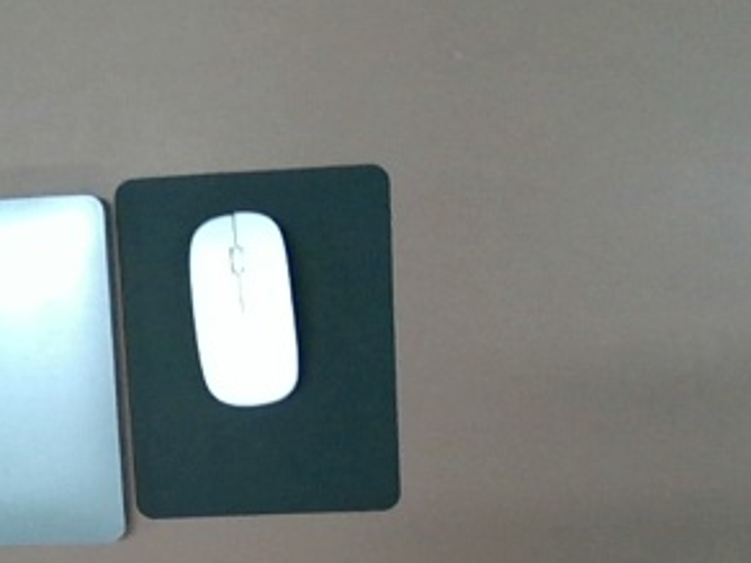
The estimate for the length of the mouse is 0.113 metres.
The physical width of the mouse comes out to 0.060 metres.
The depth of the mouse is 0.589 metres.
